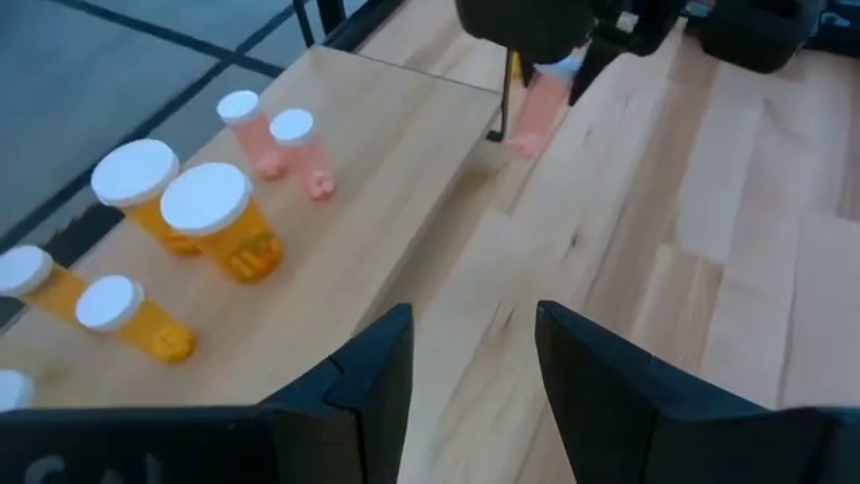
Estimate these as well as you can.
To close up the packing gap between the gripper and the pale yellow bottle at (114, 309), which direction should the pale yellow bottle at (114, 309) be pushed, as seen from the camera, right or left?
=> Right.
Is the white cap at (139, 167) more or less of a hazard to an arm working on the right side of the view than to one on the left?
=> Less.
